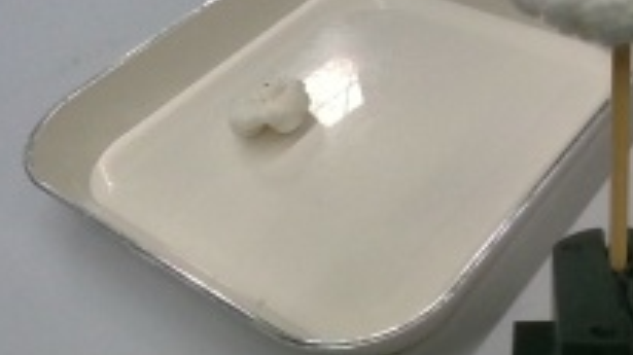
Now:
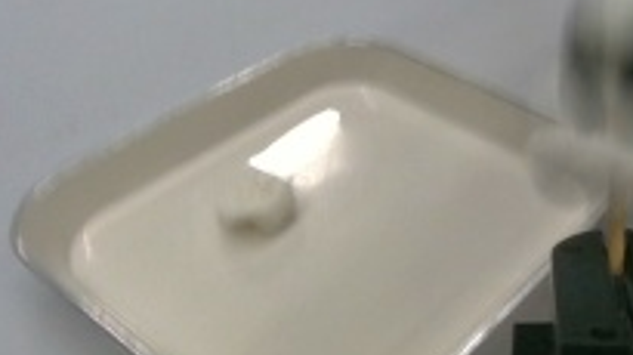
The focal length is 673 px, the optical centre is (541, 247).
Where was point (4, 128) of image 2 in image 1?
[7, 67]
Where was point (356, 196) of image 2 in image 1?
[373, 91]
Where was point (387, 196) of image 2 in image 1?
[405, 87]
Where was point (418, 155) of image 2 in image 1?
[433, 43]
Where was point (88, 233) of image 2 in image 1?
[104, 160]
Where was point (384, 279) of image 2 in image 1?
[411, 170]
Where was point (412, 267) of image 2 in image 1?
[439, 154]
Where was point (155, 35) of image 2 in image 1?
out of view
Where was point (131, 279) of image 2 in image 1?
[153, 198]
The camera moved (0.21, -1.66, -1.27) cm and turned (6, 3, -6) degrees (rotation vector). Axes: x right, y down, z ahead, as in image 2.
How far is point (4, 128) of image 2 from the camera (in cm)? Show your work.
Same point in image 1: (7, 67)
Lens distortion: too large to triangulate
Depth ≈ 26.2 cm
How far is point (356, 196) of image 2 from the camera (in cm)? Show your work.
Same point in image 1: (373, 91)
Lens distortion: small
Corrected for the turn = (373, 91) rotated by (-6, -3, 6) degrees = (352, 144)
Parallax in y = 144 - 196 = -52 px
Pixels from centre = 144 - 247 = -103 px
Depth = (focal length · move down - pixels from centre · move ahead) / parallax = (673 · (-1.66) - (-103) · (-1.27)) / (-52) = (-1117.18 - 130.81) / (-52) = -1247.99 / (-52) = 24.0 cm
